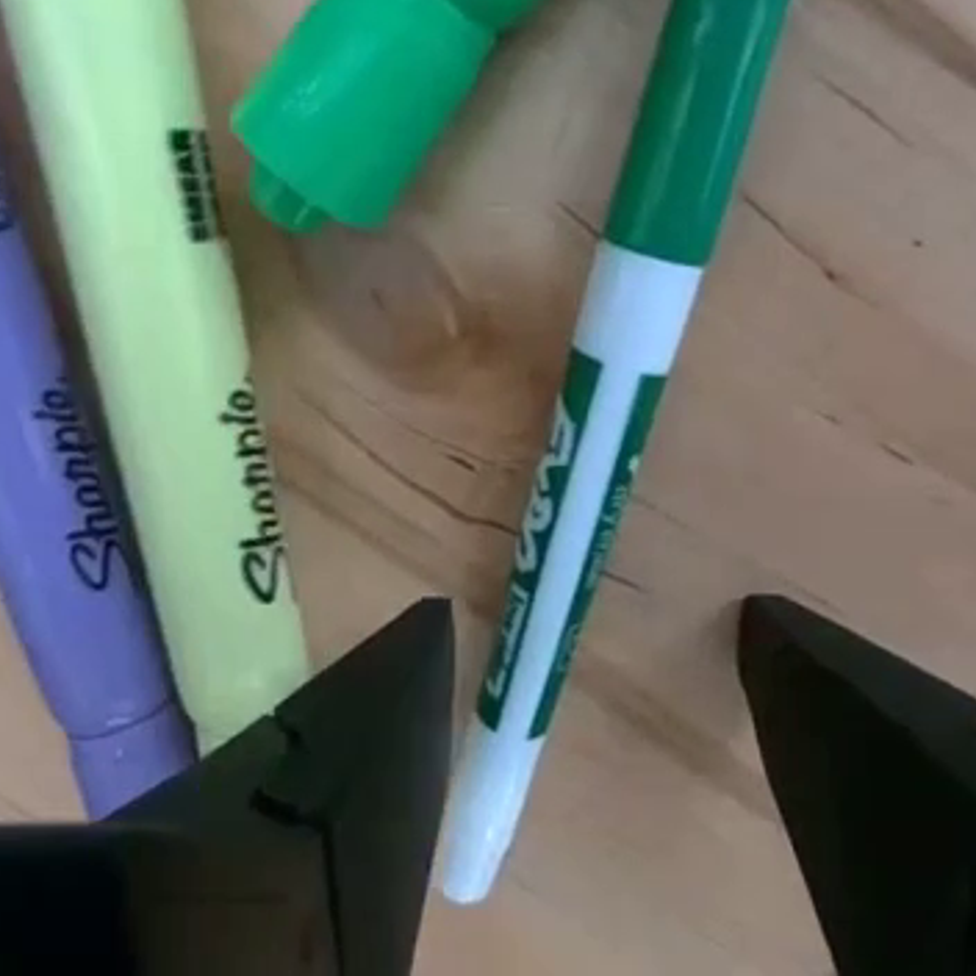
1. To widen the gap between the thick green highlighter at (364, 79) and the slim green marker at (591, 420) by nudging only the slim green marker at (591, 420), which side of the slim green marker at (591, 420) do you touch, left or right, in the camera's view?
left
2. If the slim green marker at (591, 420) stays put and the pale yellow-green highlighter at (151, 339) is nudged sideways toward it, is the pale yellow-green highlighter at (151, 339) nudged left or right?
right
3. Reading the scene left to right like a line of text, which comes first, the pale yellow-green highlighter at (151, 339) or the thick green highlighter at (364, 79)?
the pale yellow-green highlighter
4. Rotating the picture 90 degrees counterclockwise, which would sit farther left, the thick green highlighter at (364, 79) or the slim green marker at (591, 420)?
the thick green highlighter
